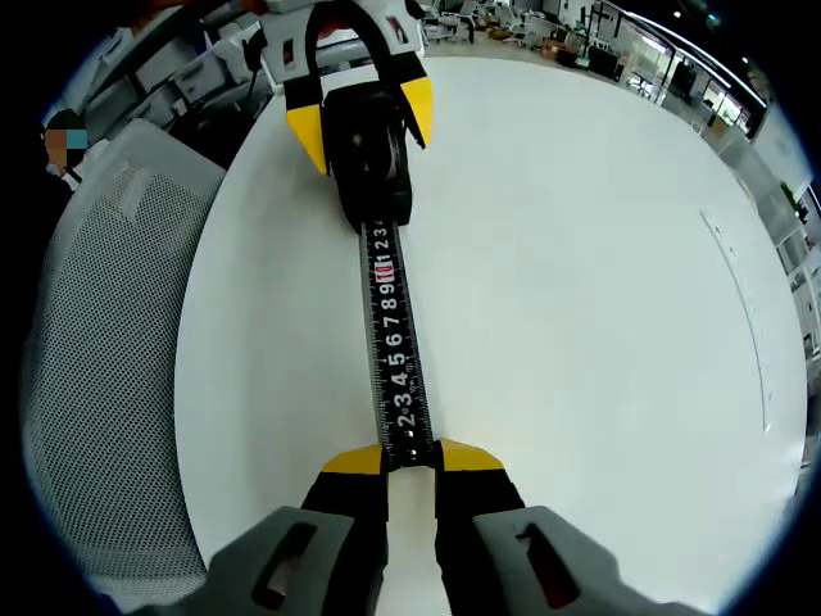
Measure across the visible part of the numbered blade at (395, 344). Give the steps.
Real span: about 2.2 cm
Edge pixels: (371, 348), (416, 341)
Span in the image = sqrt((416 - 371)^2 + (348 - 341)^2) = 46 px
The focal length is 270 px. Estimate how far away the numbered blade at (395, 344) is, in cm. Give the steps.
Distance = focal length * real span / span in the image = 270 * 2.2 / 46 = 12.9 cm
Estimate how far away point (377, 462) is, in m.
0.089
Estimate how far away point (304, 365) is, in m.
0.145
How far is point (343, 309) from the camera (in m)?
0.156
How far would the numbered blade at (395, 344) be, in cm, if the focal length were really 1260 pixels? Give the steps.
Distance = focal length * real span / span in the image = 1260 * 2.2 / 46 = 60.3 cm
